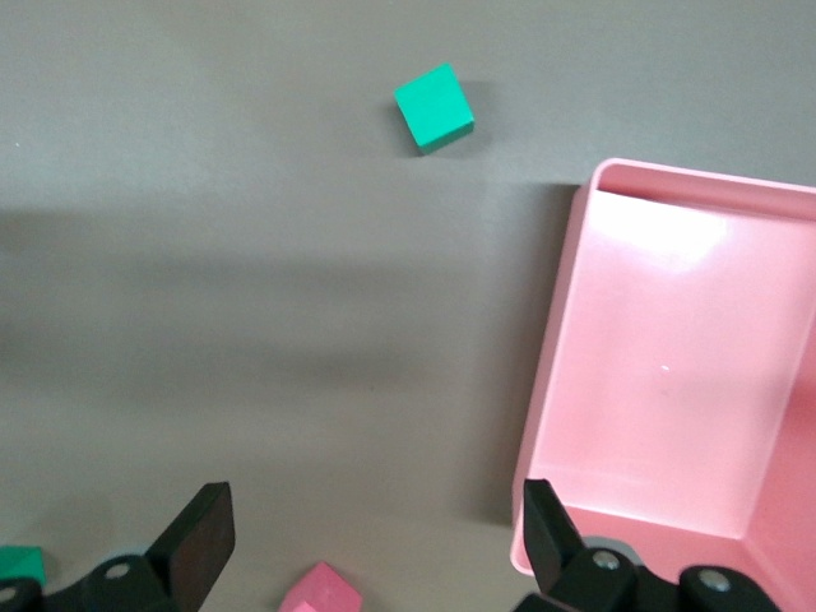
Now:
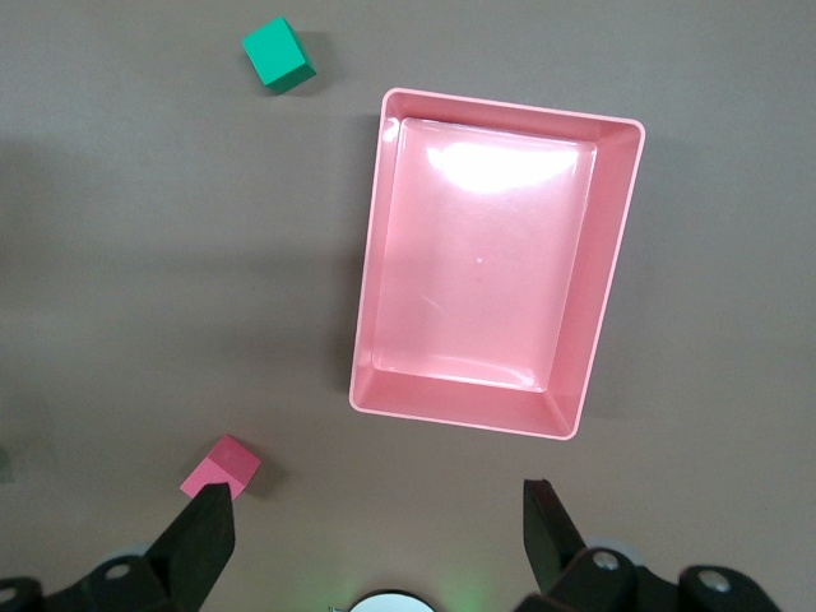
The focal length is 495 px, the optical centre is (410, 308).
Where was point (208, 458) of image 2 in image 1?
[307, 602]
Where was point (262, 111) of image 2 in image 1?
[401, 176]
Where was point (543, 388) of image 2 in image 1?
[741, 533]
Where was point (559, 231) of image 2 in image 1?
[778, 335]
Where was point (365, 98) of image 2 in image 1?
[534, 163]
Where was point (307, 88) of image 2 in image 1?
[460, 148]
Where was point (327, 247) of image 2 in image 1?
[470, 344]
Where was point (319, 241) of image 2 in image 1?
[461, 336]
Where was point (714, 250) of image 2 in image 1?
out of view
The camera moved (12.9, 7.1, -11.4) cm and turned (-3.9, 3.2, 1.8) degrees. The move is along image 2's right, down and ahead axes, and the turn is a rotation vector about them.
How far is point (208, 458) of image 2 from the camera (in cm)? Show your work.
Match in image 1: (307, 602)
Lens distortion: small
Without the rotation = (307, 602) rotated by (3.9, -3.2, -1.8) degrees = (291, 565)
Shift in y = 565 − 458 = 107 px
Pixels from centre = 565 − 308 = 257 px
Depth = (focal length × move down − pixels from centre × move ahead) / shift = (495 × 7.1 − 257 × (-11.4)) / 107 = (3514.5 − (-2929.8)) / 107 = 6444.3 / 107 = 60.2 cm
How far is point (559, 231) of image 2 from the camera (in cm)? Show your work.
Match in image 1: (778, 335)
Lens distortion: small
Without the rotation = (778, 335) rotated by (3.9, -3.2, -1.8) degrees = (737, 290)
Shift in x = 737 − 559 = 178 px
Pixels from centre = 737 − 410 = 327 px
Depth = (focal length × move right − pixels from centre × move ahead) / shift = (495 × 12.9 − 327 × (-11.4)) / 178 = (6385.5 − (-3727.8)) / 178 = 10113.3 / 178 = 56.8 cm
